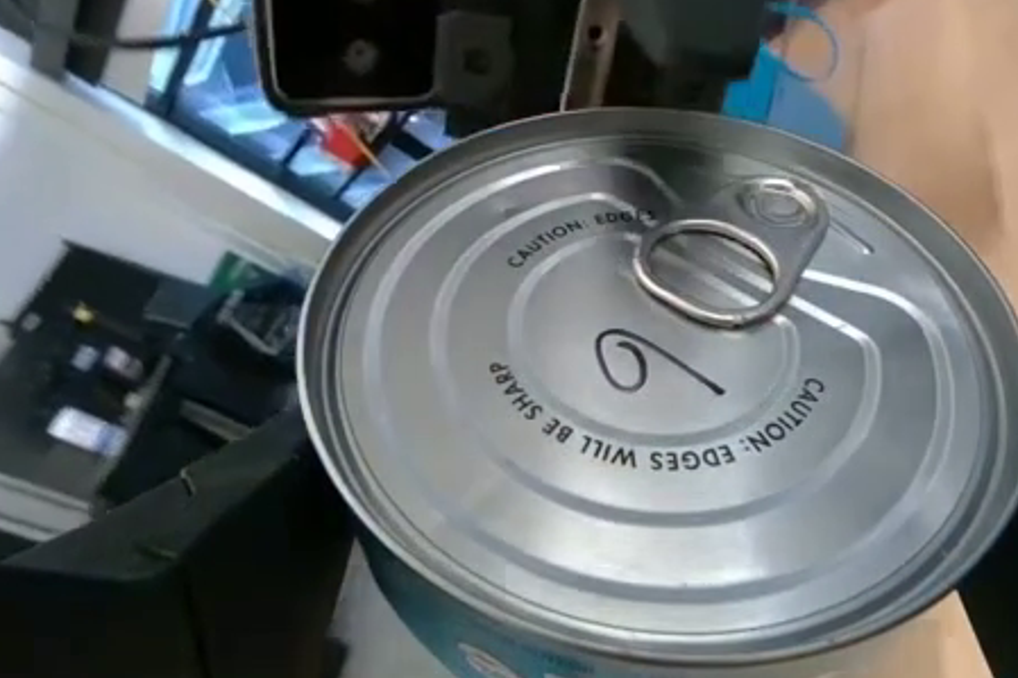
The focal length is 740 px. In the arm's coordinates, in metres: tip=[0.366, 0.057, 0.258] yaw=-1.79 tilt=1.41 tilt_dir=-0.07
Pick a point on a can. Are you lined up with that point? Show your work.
Can: at (667, 386)
Spot straight below the gripper: (616, 419)
Offset right in the picture ~ 0.018 m
Offset up in the picture ~ -0.018 m, after correcting for the viewing angle (in raw pixels, the point is above the landing spot)
Picture right, in the arm's axes = (cos(yaw), sin(yaw)) = (cos(-1.79), sin(-1.79)) = (-0.217, -0.976)
Picture up, in the arm's axes = (-sin(yaw), cos(yaw)) = (0.976, -0.217)
Move = offset right * picture right + offset up * picture up = 0.018 * (-0.217, -0.976) + (-0.018) * (0.976, -0.217) = (-0.021, -0.014) m
Target = tip + move = (0.366, 0.057) + (-0.021, -0.014) = (0.345, 0.043) m
Length of the move = sqrt((-0.021)**2 + (-0.014)**2) = 0.025 m
Lined up (within 0.02 m)? 0.025 >= 0.02, so no
